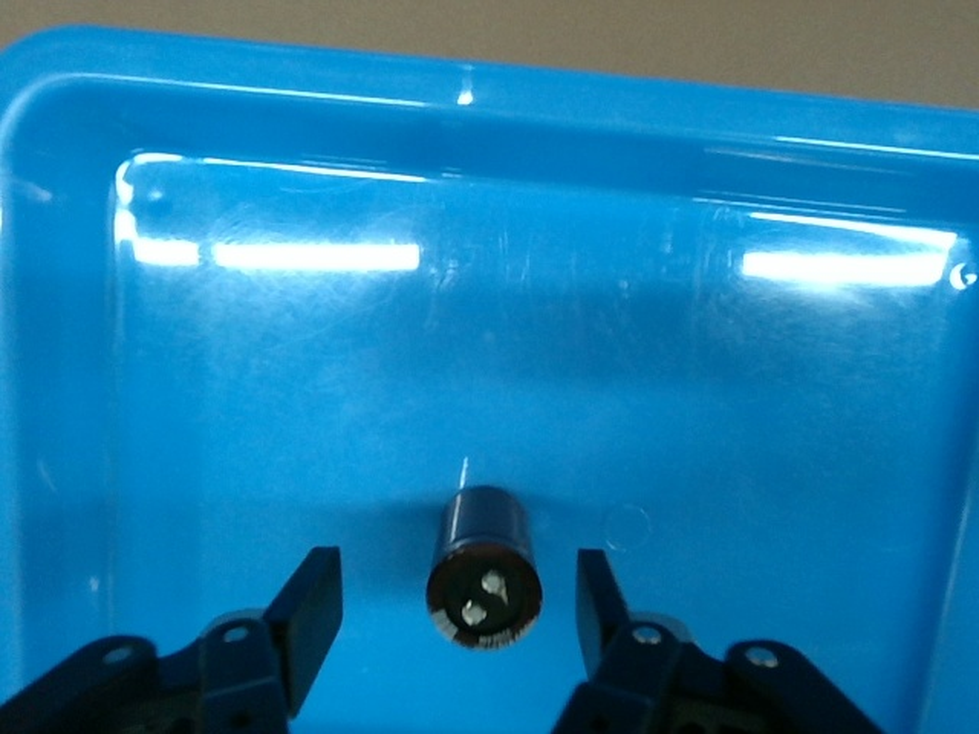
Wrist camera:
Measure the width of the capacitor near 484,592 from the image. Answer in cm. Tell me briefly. About 2.6 cm, judging by the image.
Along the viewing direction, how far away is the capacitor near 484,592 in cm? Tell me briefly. Depth: 15.0 cm.
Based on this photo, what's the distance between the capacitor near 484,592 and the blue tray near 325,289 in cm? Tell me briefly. Around 10.4 cm, point to point.
